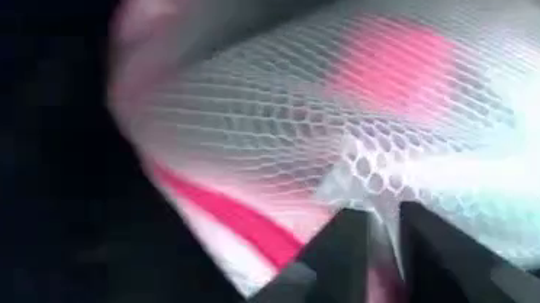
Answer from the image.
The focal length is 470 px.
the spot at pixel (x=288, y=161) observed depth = 4.7 inches.
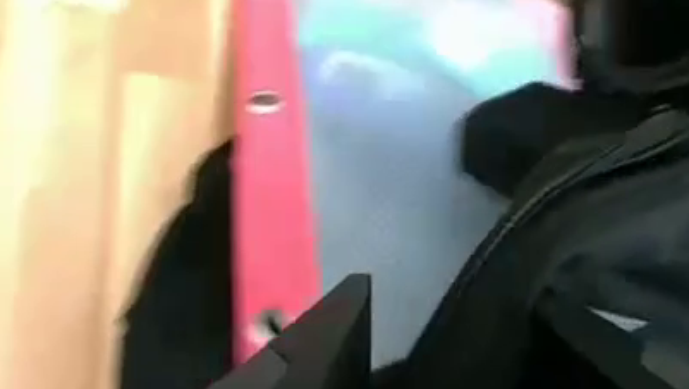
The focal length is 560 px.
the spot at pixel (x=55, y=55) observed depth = 12.3 inches.
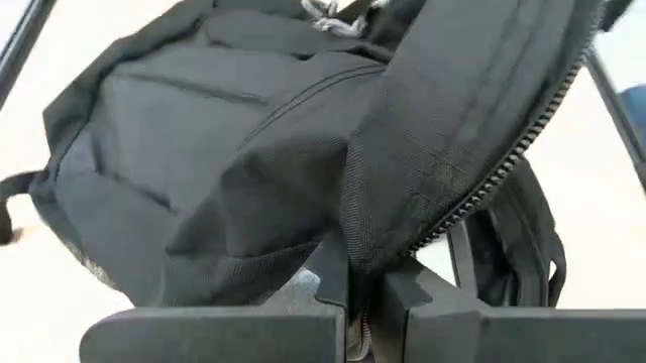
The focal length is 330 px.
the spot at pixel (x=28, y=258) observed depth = 13.7 inches.
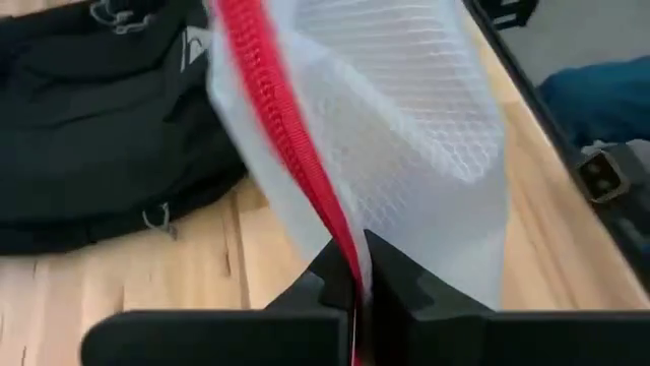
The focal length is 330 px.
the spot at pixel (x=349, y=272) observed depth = 2.9 inches.
